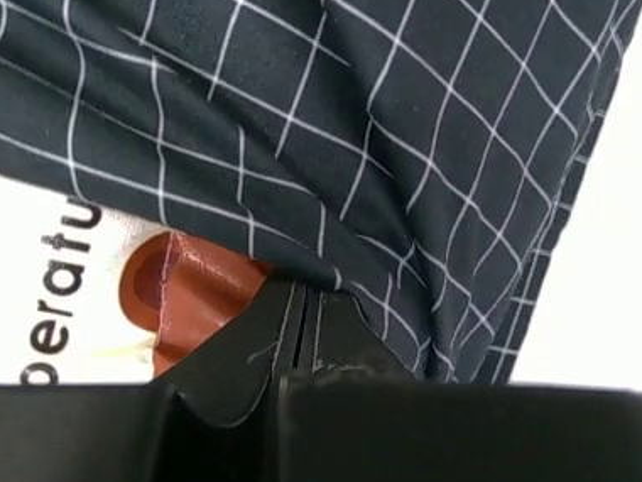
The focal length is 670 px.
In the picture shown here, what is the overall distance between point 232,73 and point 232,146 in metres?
0.014

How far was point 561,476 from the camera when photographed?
0.032 metres

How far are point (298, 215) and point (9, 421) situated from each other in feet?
0.325

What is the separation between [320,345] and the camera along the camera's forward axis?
3.70 inches

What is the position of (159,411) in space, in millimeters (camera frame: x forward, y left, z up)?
(39, 9, -10)

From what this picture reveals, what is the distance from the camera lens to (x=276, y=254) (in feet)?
0.419

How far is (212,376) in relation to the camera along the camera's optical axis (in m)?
0.083

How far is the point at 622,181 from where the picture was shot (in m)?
0.311

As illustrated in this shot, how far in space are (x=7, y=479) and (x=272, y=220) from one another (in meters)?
0.099

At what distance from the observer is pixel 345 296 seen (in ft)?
0.388

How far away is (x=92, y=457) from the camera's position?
3.3cm

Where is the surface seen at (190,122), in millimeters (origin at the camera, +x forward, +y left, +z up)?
(124, 24, 22)

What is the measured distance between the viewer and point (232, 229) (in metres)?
0.126

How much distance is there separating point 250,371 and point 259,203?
50 millimetres

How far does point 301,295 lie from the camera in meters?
0.118

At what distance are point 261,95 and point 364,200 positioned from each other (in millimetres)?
32

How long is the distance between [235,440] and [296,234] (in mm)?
84

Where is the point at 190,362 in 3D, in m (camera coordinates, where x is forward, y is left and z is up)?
(0.088, 0.017, -0.016)
